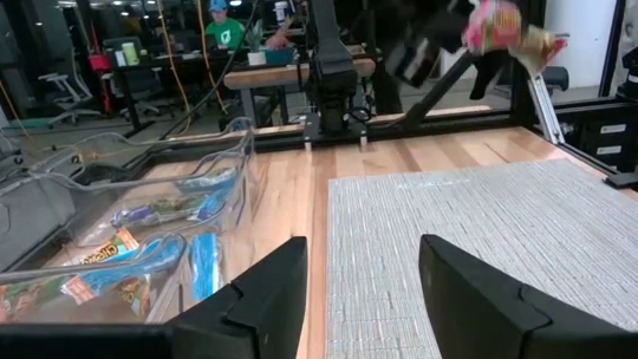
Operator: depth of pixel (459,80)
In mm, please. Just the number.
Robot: 778
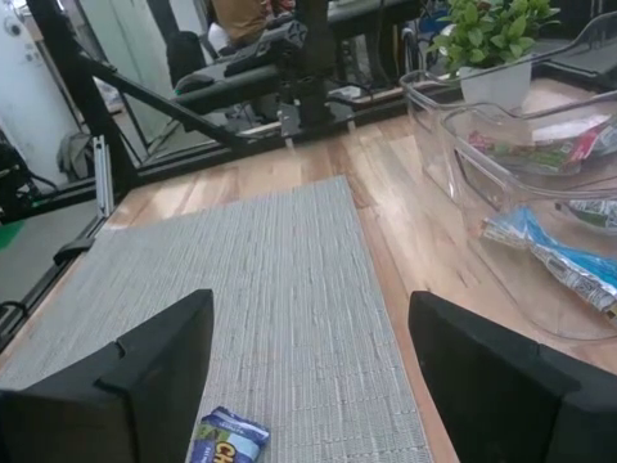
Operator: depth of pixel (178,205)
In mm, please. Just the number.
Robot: 617
